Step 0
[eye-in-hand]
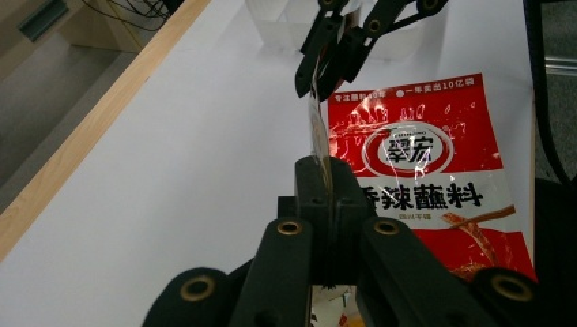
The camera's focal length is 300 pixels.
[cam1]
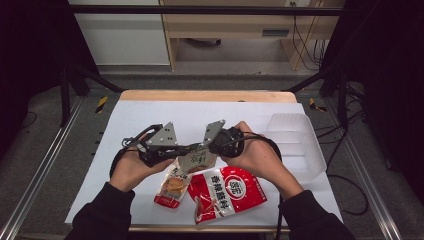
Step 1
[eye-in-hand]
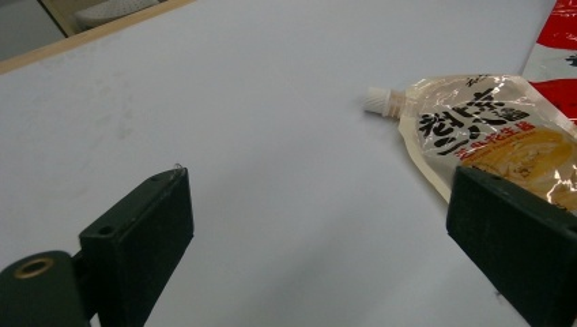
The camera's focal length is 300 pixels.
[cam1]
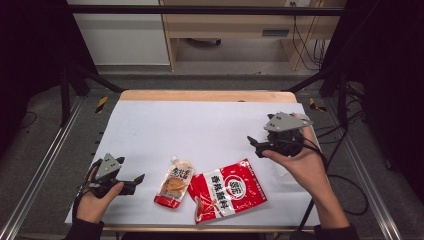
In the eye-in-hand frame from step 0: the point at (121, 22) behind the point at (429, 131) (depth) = 112.3 cm
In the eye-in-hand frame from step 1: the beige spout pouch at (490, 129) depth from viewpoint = 17.8 cm
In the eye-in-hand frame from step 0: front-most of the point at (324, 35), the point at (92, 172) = The point at (324, 35)
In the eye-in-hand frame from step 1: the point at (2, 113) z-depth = 27.0 cm
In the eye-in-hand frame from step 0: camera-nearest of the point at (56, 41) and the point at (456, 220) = The point at (456, 220)
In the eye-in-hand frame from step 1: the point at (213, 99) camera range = 25.1 cm
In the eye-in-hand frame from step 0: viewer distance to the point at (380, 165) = 29.5 cm
